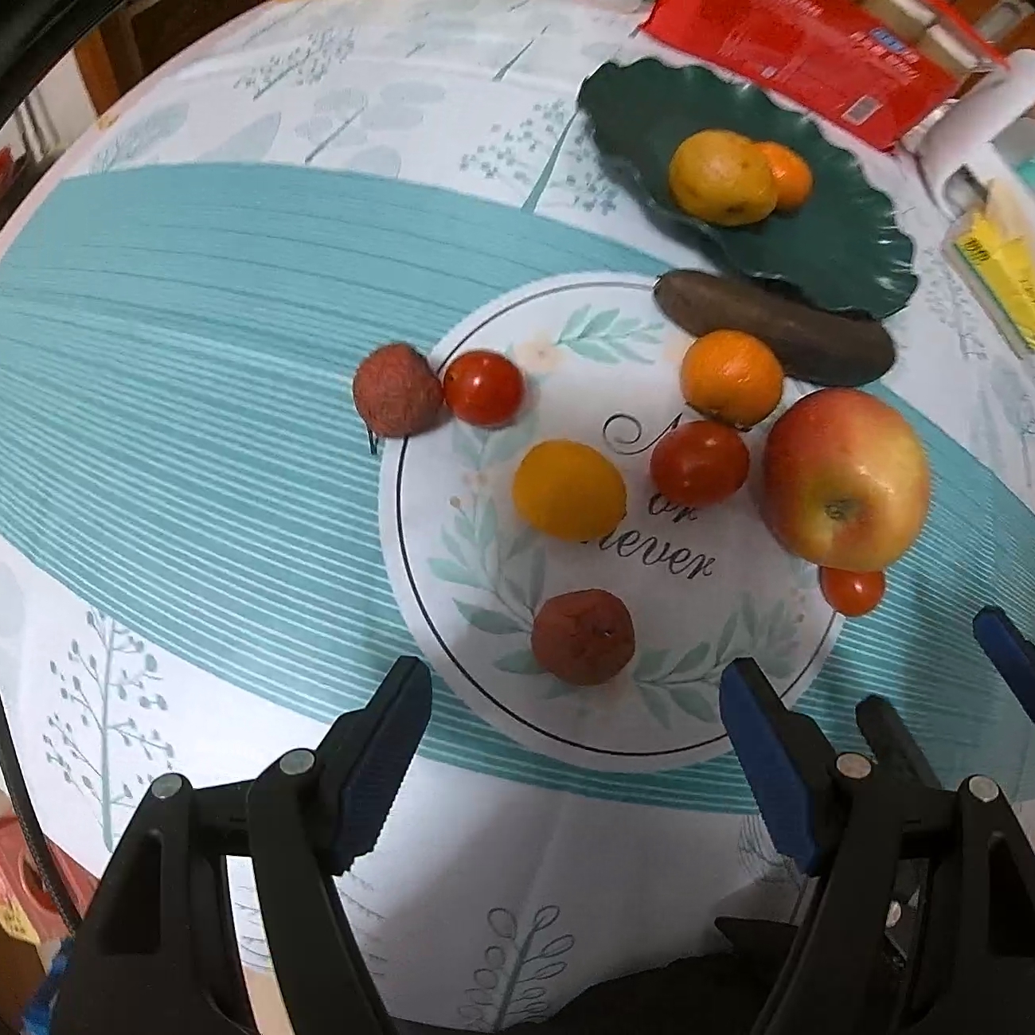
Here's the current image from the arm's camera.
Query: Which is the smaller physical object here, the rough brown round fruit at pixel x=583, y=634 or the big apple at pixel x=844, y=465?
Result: rough brown round fruit
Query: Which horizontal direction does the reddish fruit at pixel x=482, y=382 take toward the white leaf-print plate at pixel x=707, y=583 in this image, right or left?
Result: right
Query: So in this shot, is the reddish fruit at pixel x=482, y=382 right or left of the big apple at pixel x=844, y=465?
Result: left
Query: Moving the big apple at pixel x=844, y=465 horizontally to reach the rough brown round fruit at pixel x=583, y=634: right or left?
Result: left
